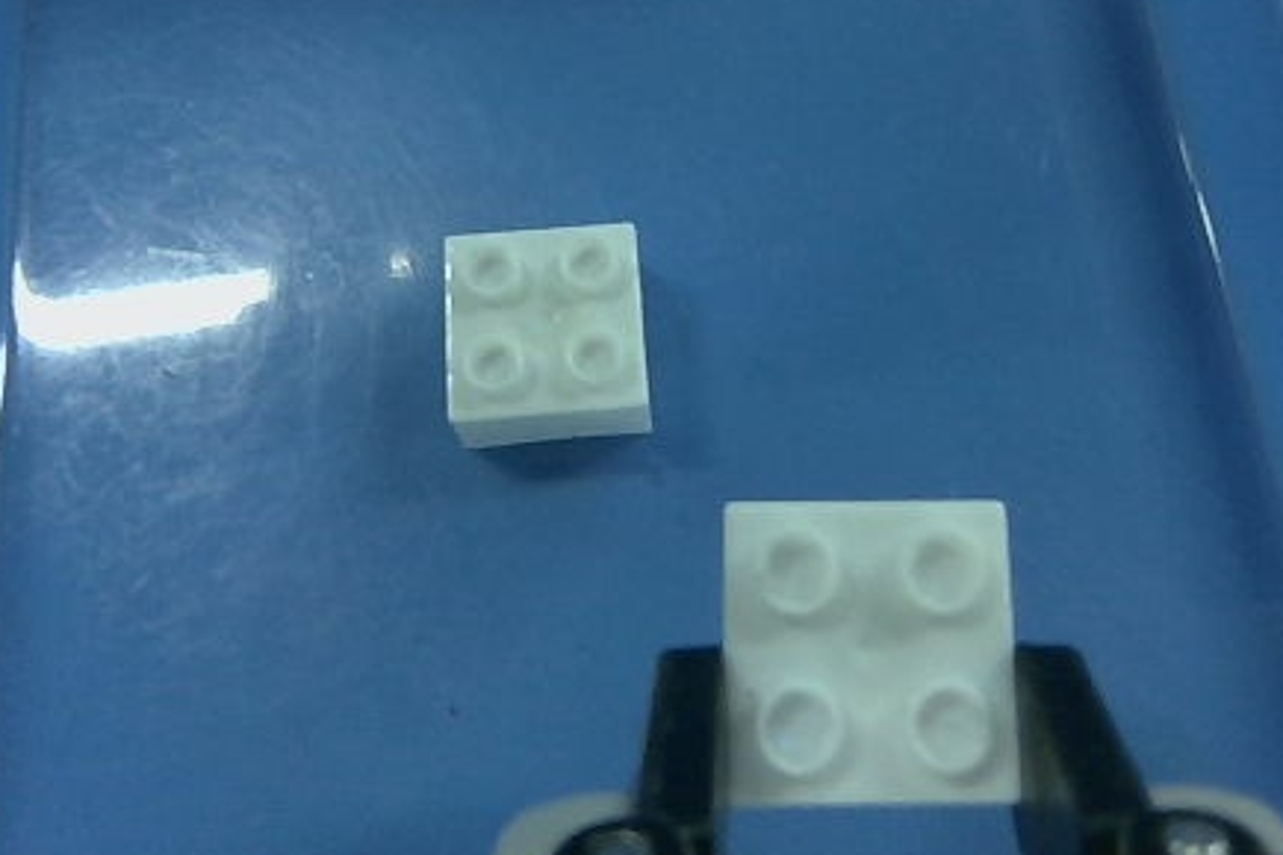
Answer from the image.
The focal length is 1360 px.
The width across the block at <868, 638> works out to 0.032m.
